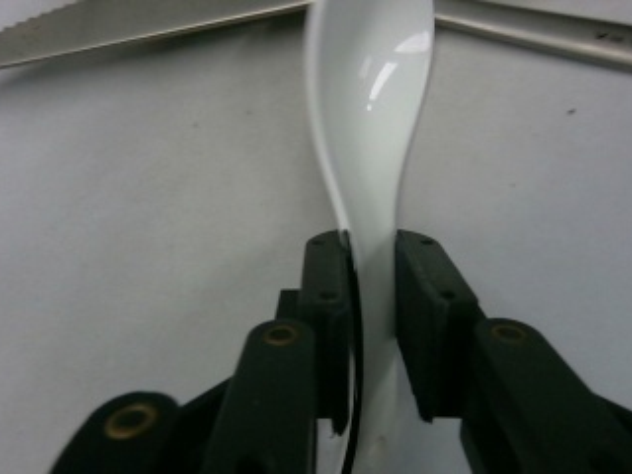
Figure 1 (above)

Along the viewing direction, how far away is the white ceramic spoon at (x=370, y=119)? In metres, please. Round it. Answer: 0.12
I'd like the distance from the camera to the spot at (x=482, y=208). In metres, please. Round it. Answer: 0.11
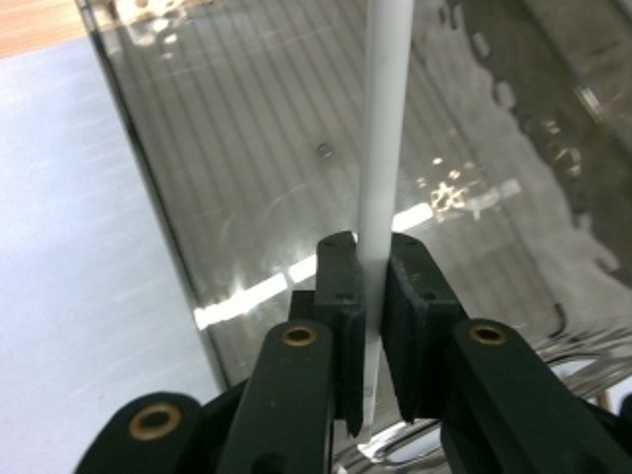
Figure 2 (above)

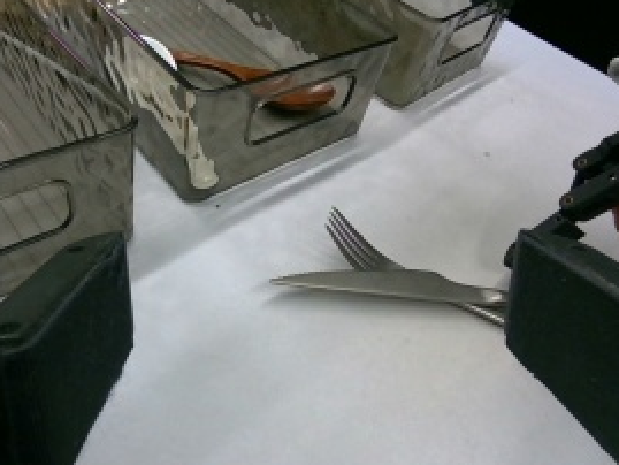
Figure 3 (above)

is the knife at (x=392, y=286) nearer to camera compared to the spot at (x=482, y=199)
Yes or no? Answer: yes
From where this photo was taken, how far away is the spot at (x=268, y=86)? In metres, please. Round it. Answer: 0.25
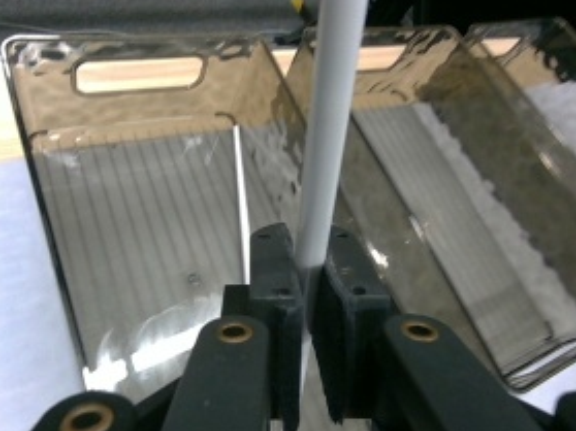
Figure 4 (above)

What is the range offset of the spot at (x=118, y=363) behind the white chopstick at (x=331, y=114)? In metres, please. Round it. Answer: 0.16
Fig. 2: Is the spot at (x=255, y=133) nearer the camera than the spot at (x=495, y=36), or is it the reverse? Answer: spot at (x=495, y=36)
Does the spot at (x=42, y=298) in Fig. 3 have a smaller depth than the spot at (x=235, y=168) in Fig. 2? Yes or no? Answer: yes
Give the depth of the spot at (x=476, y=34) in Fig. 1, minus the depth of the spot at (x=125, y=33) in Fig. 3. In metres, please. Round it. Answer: -0.14
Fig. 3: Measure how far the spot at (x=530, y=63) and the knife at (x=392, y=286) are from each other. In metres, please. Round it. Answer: 0.37
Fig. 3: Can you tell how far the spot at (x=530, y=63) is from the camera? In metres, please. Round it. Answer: 0.52
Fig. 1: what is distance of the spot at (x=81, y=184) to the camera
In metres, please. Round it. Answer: 0.11
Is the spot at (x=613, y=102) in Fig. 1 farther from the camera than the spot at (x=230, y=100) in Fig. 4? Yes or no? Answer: no
